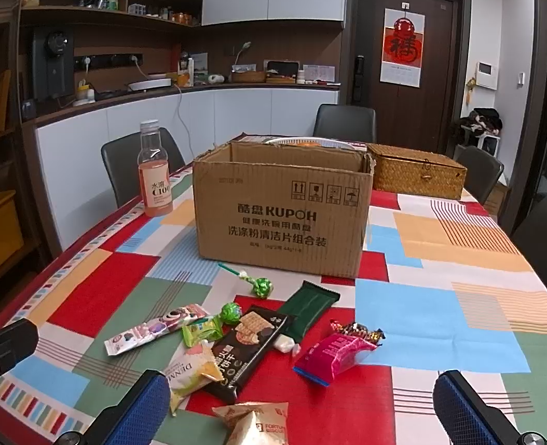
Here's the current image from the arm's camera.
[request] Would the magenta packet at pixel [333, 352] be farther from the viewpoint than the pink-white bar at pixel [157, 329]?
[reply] no
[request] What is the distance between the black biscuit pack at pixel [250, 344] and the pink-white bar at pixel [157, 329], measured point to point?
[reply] 0.107m
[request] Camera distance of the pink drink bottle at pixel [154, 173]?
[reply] 0.599m
